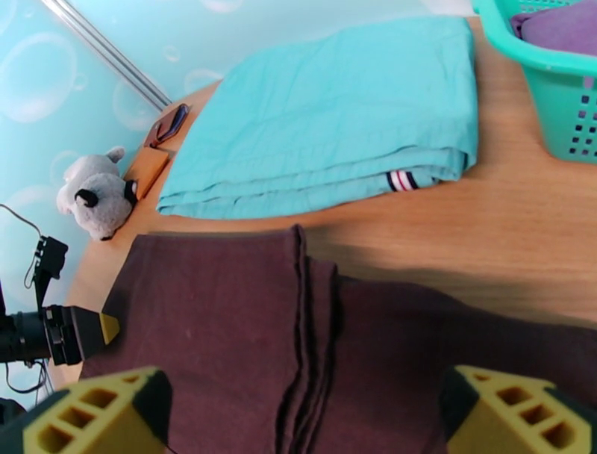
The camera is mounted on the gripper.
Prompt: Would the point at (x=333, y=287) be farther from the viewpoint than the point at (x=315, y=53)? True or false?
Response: False.

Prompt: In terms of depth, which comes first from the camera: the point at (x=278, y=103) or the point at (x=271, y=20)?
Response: The point at (x=278, y=103).

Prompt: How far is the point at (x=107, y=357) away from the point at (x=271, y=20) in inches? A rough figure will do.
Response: Around 22 inches.

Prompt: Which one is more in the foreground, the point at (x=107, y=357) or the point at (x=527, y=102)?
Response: The point at (x=527, y=102).

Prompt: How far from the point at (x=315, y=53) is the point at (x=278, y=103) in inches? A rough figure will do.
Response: Around 3 inches.

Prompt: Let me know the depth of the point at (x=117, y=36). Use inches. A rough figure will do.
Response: Around 21 inches.

